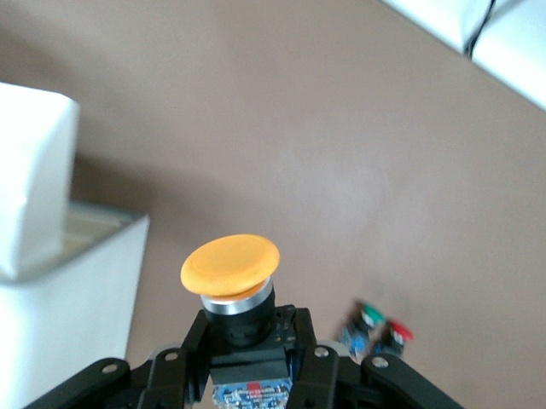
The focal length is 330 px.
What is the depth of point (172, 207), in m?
0.484
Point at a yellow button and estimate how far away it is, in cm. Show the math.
Location: (232, 264)
Endpoints: (182, 283), (276, 248)
Size in pixels = sqrt((276 - 182)**2 + (283 - 248)**2) = 100 px
True size ~ 3.9 cm
Depth = focal length * true size / size in pixels = 330 * 3.9 / 100 = 12.9 cm
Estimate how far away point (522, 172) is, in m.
0.535
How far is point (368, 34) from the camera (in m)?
0.479
